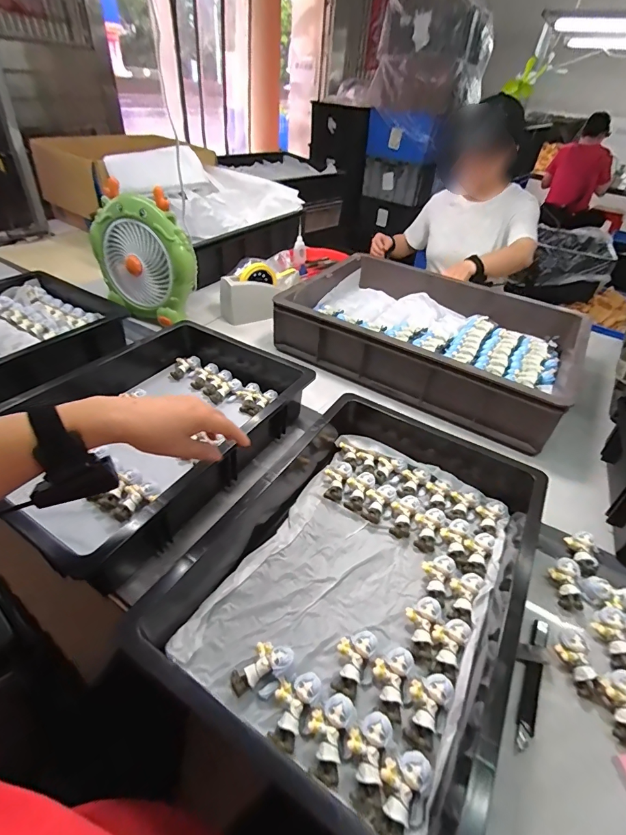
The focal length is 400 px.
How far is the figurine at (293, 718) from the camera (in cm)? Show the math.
Edges: (313, 672), (277, 746)
Actual span across the view ≈ 7.4 cm
Span in the image = √((313 − 277)² + (746 − 672)²) = 82 px
Depth = focal length × actual span ÷ span in the image = 400 × 7.4 ÷ 82 = 36.1 cm
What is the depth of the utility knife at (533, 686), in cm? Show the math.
Edges: (537, 619), (517, 750)
Actual span across the view ≈ 13.6 cm
Span in the image = √((537 − 517)² + (750 − 619)²) = 133 px
Depth = focal length × actual span ÷ span in the image = 400 × 13.6 ÷ 133 = 40.9 cm
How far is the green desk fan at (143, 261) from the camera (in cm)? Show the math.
Edges: (111, 176), (164, 326)
Actual span across the view ≈ 36.6 cm
Span in the image = √((164 − 111)² + (326 − 176)²) = 159 px
Depth = focal length × actual span ÷ span in the image = 400 × 36.6 ÷ 159 = 92.1 cm
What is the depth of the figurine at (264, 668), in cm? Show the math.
Edges: (287, 647), (237, 697)
Actual span across the view ≈ 6.8 cm
Span in the image = √((287 − 237)² + (697 − 647)²) = 71 px
Depth = focal length × actual span ÷ span in the image = 400 × 6.8 ÷ 71 = 38.3 cm
